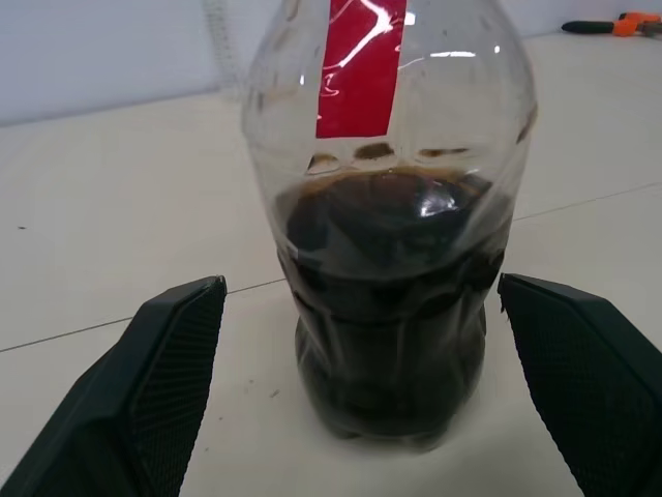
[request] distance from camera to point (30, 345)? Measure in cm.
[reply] 20.2
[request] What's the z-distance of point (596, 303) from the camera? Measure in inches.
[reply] 2.9
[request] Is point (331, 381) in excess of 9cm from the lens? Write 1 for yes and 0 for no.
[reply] 1
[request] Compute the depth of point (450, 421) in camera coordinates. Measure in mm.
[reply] 136
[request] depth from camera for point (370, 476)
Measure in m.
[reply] 0.129
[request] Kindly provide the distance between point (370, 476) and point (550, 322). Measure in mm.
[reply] 81
